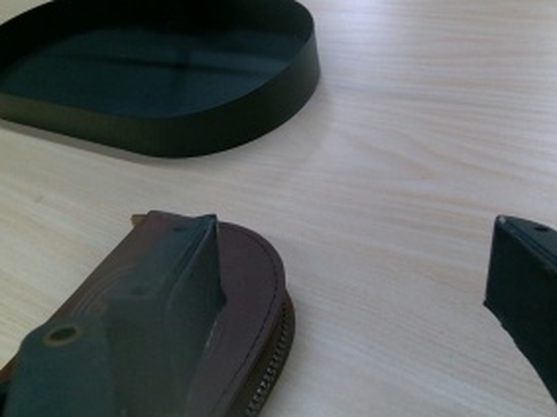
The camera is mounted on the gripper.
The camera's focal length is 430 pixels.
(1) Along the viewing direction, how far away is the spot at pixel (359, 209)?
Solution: about 8.0 in
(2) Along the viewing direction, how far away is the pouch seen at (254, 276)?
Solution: about 6.3 in
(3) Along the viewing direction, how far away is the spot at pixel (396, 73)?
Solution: about 10.7 in
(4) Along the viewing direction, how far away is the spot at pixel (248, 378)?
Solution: about 5.4 in
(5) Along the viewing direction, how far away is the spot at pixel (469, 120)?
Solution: about 9.0 in
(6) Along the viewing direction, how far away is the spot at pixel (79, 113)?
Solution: about 10.5 in
